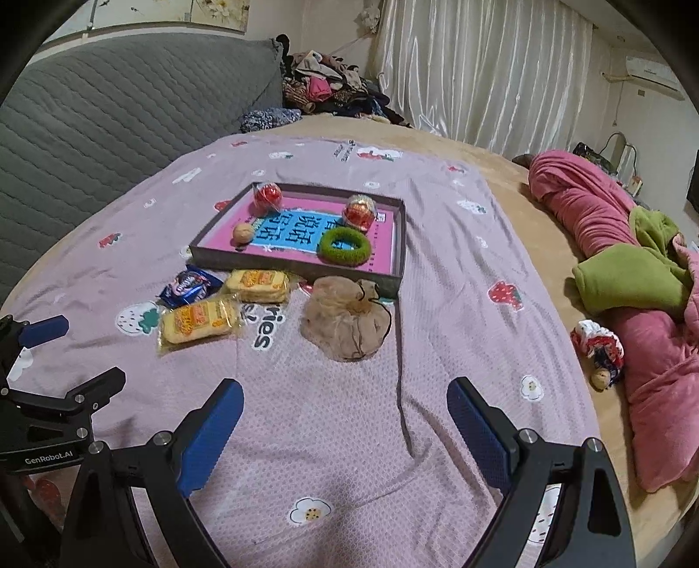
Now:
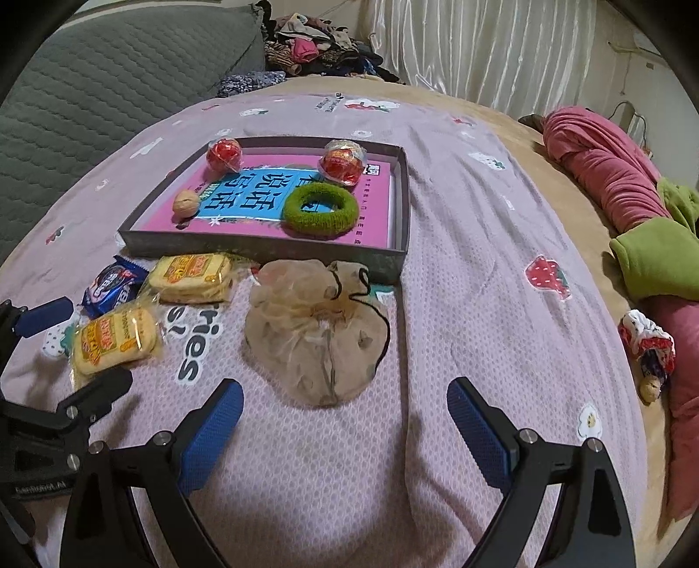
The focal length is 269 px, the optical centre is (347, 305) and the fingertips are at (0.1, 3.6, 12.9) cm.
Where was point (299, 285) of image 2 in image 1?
[340, 290]
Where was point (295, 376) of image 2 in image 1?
[337, 341]
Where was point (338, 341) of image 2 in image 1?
[362, 322]
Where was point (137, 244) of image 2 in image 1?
[206, 257]
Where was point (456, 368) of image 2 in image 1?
[431, 346]
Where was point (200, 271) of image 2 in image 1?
[268, 281]
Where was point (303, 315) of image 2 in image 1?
[342, 308]
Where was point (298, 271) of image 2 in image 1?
[339, 283]
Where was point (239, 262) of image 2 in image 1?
[293, 278]
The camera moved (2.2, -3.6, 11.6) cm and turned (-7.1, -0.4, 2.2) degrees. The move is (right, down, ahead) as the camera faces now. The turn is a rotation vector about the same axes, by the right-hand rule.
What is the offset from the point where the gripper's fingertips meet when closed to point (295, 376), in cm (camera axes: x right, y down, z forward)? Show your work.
Same point in image 1: (337, 341)
Lens distortion: small
Corrected for the turn = (337, 341) rotated by (7.1, 0.4, -2.2) degrees = (340, 308)
Parallax in y = 308 - 376 = -68 px
Pixels from centre = 308 - 305 = 3 px
Depth = (focal length * move down - pixels from centre * move ahead) / parallax = (269 * (-3.6) - 3 * 11.6) / (-68) = (-968.4 - 34.8) / (-68) = -1003.2 / (-68) = 14.8 cm
Right of the camera: about -3.0 cm
Down from the camera: about 4.0 cm
Offset = (right, down, depth) - fingertips = (-3.0, 4.0, 14.8) - (0.1, 3.6, 12.9) = (-3.1, 0.4, 1.9) cm
Between the fingers? no
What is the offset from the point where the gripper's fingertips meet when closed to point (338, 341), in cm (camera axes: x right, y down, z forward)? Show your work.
Same point in image 1: (362, 322)
Lens distortion: small
Corrected for the turn = (362, 322) rotated by (7.1, 0.4, -2.2) degrees = (364, 288)
Parallax in y = 288 - 341 = -53 px
Pixels from centre = 288 - 305 = -17 px
Depth = (focal length * move down - pixels from centre * move ahead) / parallax = (269 * (-3.6) - (-17) * 11.6) / (-53) = (-968.4 - (-197.2)) / (-53) = -771.2 / (-53) = 14.6 cm
Right of the camera = (x - centre x) * depth / focal length = (338 - 347) * 14.6 / 269 = -0.5 cm
Down from the camera = (y - centre y) * depth / focal length = (341 - 305) * 14.6 / 269 = 2.0 cm
Offset = (right, down, depth) - fingertips = (-0.5, 2.0, 14.6) - (0.1, 3.6, 12.9) = (-0.6, -1.6, 1.7) cm
Between the fingers? no
